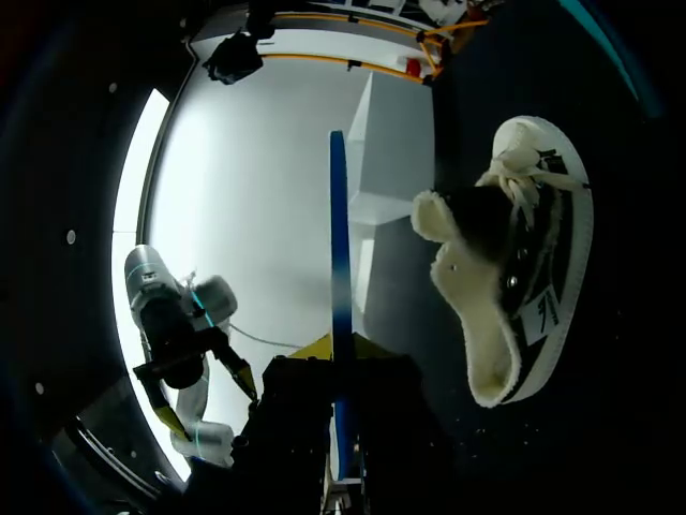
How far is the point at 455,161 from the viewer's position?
0.316 meters

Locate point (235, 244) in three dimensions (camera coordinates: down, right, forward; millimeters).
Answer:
(-73, -787, 1520)

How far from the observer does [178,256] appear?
146.6cm

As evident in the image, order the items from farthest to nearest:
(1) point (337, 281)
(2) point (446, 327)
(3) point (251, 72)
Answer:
(3) point (251, 72)
(2) point (446, 327)
(1) point (337, 281)

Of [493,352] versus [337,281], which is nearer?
[337,281]

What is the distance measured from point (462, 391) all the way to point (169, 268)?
6.585 ft

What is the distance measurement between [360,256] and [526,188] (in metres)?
1.522

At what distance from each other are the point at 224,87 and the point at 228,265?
1.585 metres

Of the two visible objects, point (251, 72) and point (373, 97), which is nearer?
point (373, 97)

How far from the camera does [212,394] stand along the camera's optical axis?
1517mm

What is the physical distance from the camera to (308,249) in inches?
62.64

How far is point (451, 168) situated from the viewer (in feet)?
1.069

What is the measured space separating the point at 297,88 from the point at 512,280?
201.4cm

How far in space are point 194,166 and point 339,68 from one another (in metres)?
1.501

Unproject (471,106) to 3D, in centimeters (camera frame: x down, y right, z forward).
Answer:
(-23.0, 20.0, 25.7)

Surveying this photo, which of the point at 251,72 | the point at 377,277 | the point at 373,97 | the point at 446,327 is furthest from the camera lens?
the point at 251,72

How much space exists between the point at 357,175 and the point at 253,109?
1.395m

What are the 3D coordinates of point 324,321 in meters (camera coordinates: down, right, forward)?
(0.505, -0.143, 1.645)

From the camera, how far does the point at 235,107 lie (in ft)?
4.694

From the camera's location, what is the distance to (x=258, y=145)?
1485 mm

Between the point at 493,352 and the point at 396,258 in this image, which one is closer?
the point at 493,352

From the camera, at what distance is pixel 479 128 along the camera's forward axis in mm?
244

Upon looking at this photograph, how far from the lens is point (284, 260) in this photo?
1.575 meters
